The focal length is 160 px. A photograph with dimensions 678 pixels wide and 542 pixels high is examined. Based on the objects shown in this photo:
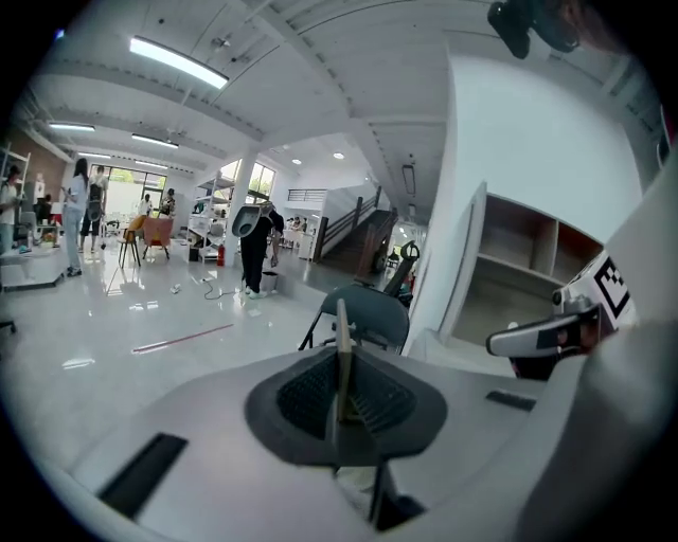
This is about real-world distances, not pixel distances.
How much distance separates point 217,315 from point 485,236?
211.8cm

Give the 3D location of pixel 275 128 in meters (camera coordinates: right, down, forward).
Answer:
(-1.189, -2.598, 2.222)

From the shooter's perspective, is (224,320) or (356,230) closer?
(224,320)

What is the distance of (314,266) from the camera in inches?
143.61

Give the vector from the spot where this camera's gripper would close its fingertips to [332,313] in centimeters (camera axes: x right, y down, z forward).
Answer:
(-5.3, 16.0, 66.2)

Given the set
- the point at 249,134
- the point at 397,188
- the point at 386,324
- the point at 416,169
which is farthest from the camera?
the point at 397,188

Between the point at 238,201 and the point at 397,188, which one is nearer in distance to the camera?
the point at 238,201

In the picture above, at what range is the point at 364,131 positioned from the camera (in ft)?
6.379

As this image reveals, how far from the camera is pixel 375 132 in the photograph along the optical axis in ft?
6.620

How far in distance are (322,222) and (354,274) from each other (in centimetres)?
158.6

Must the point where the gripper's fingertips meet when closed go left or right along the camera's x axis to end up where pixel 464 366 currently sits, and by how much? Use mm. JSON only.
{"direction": "right", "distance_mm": 367}

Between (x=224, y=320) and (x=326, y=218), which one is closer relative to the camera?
(x=224, y=320)

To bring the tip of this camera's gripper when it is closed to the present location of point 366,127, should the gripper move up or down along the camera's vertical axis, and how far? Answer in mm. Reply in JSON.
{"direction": "up", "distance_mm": 2166}

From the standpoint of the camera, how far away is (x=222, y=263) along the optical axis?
9.445ft

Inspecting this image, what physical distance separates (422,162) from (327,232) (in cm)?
285.4

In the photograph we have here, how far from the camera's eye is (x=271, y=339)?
1326 millimetres

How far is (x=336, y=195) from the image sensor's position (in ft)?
14.344

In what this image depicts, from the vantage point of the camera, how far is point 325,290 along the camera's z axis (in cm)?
216.9

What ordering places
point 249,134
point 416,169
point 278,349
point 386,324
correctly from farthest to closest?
point 416,169 > point 249,134 > point 278,349 > point 386,324

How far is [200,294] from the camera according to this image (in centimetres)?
162.6

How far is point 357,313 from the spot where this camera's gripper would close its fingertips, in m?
0.649

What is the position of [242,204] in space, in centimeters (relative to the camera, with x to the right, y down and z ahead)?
(-203.5, -135.9, 284.5)

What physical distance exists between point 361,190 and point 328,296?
579.2cm

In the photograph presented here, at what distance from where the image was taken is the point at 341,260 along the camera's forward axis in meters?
4.337

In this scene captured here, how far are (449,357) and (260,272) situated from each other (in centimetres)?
206.8

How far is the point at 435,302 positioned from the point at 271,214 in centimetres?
196.6

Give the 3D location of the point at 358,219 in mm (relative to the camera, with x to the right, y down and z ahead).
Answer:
(645, -1912, 5782)
